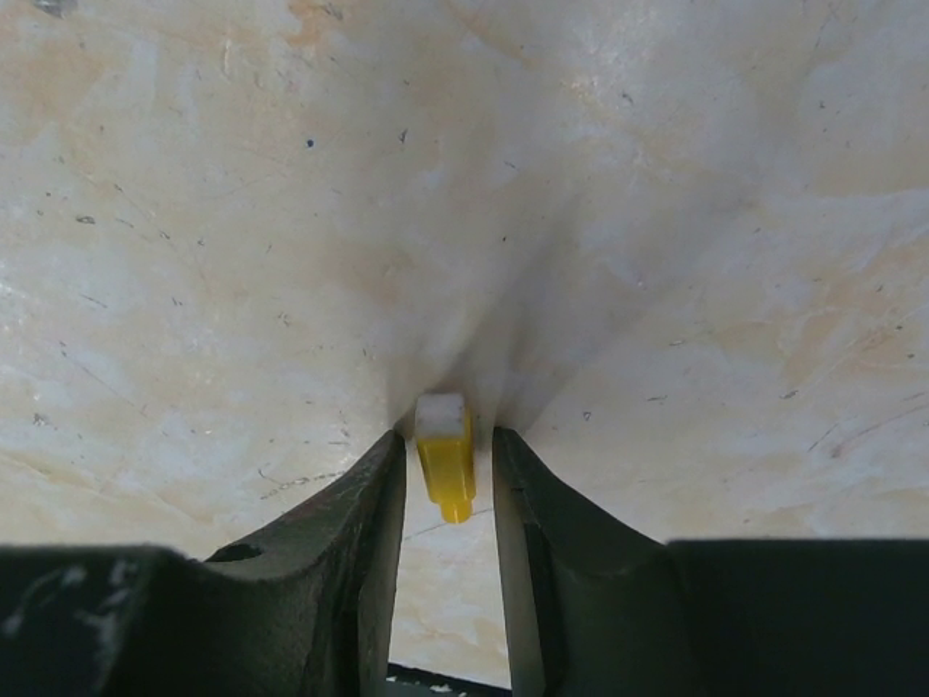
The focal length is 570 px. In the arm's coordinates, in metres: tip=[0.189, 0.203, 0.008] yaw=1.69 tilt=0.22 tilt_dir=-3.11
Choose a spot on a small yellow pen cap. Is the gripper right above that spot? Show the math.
Small yellow pen cap: pixel (446, 458)
Where the gripper would land: (450, 430)
Gap right in the picture ≈ -0.002 m
Gap up in the picture ≈ 0.000 m
Picture right, in the arm's axes = (cos(yaw), sin(yaw)) = (cos(1.69), sin(1.69)) = (-0.119, 0.993)
Picture up, in the arm's axes = (-sin(yaw), cos(yaw)) = (-0.993, -0.119)
Move = gap right * picture right + gap up * picture up = -0.002 * (-0.119, 0.993) + 0.000 * (-0.993, -0.119) = (0.000, -0.002) m
New position = tip + move = (0.189, 0.203) + (0.000, -0.002) = (0.189, 0.201) m
Distance to move = sqrt(0.000^2 + (-0.002)^2) = 0.002 m
Lined up (within 0.02 m)? 0.002 < 0.02, so yes
